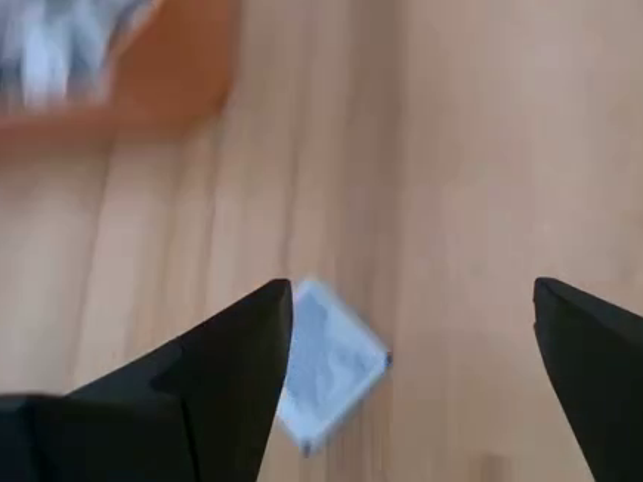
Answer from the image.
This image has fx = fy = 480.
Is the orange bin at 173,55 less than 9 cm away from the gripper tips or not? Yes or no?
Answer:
No.
